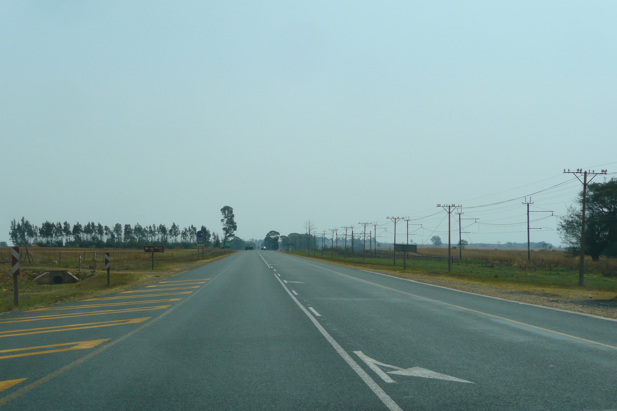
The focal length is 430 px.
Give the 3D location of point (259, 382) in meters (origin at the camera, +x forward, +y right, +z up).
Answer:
(6.02, -0.68, -2.46)

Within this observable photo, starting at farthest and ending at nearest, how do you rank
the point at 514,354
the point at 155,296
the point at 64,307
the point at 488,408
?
1. the point at 155,296
2. the point at 64,307
3. the point at 514,354
4. the point at 488,408

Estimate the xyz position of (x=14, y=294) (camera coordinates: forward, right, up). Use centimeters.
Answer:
(1619, -1095, -333)

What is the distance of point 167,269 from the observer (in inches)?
1588

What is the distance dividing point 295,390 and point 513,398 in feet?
8.95

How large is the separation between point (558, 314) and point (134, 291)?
17.2 meters

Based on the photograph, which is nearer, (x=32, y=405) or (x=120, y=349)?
(x=32, y=405)

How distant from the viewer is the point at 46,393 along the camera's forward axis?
5.62 metres

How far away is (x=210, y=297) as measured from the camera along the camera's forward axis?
17.0 metres

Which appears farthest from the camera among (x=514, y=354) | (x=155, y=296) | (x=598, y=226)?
(x=598, y=226)

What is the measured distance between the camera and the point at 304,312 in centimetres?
1313

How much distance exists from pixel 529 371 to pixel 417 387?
2.08 meters

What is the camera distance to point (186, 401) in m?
5.30

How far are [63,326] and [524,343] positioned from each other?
423 inches

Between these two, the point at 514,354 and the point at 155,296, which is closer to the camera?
the point at 514,354

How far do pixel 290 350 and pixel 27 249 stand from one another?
53314mm

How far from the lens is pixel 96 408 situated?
509cm

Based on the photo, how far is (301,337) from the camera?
30.8ft

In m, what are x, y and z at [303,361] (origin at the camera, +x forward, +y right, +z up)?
(7.26, -0.08, -2.61)

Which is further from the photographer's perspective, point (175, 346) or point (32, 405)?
point (175, 346)

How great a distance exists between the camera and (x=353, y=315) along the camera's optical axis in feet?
41.5

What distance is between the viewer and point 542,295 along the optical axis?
20.7 meters

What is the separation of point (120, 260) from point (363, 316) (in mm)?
50817
